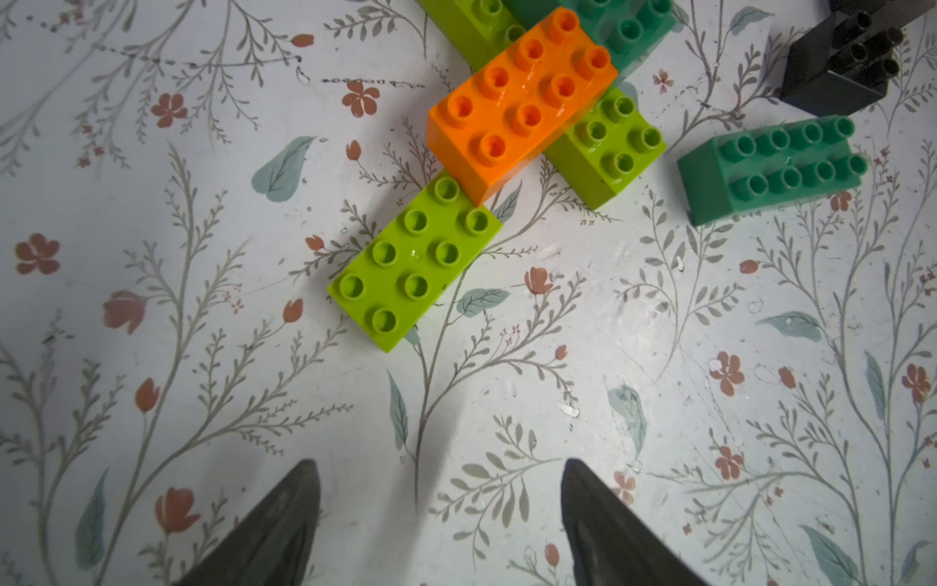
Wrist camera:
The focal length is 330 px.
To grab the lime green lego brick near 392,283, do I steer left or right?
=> left
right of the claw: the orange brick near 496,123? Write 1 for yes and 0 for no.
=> 1
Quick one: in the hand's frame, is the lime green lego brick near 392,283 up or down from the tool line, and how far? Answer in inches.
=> up: 1.3
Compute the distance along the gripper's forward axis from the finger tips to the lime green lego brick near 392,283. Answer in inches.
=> 2.0
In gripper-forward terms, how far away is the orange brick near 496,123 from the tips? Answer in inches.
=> 2.7
